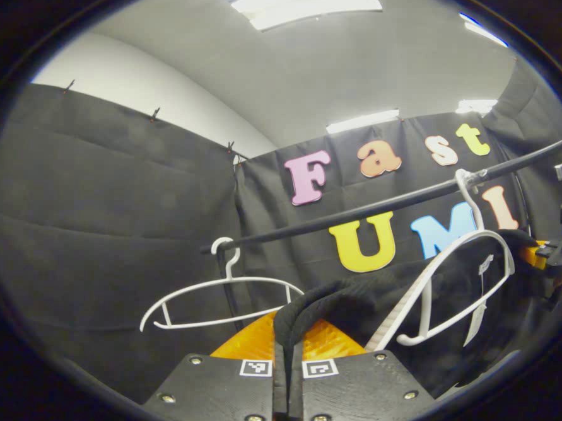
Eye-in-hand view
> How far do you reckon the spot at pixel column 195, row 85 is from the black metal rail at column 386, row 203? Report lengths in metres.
2.407m.
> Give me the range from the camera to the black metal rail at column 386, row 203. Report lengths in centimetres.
25.5cm.
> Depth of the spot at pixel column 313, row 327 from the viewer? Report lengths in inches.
3.8in.
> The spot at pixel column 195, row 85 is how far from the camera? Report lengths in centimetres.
169.6cm.
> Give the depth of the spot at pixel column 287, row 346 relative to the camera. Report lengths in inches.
3.1in.
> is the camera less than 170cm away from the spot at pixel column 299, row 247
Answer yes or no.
Yes.
